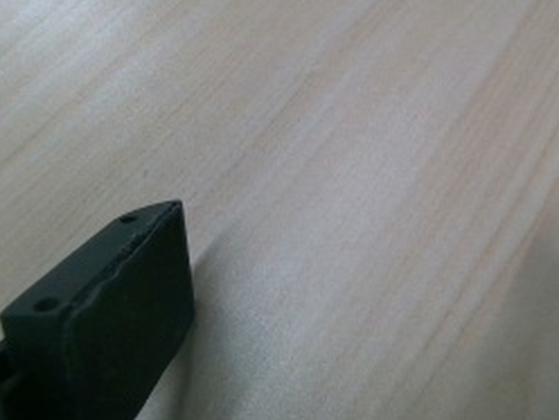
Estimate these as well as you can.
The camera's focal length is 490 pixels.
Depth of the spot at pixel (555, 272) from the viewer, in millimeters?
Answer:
Roughly 101mm
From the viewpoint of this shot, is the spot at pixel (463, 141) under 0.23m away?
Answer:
Yes
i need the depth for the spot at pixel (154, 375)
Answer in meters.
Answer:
Roughly 0.083m
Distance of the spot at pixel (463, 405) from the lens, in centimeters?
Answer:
Roughly 9.3cm
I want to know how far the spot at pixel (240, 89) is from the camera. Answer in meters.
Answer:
Roughly 0.133m
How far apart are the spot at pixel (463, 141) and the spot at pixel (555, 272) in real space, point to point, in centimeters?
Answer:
Roughly 3.9cm
